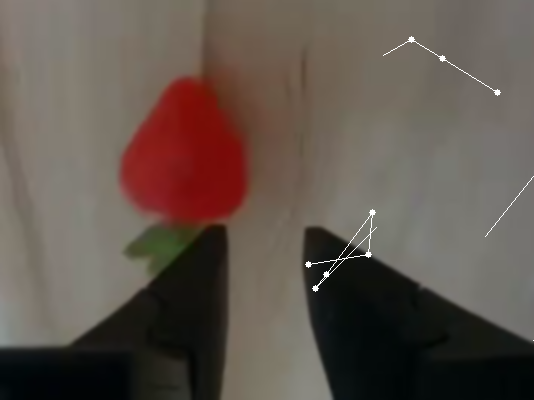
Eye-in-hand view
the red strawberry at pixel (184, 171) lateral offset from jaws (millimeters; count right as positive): -21
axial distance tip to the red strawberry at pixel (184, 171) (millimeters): 37
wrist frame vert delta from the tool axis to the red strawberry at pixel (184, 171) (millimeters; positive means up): 6
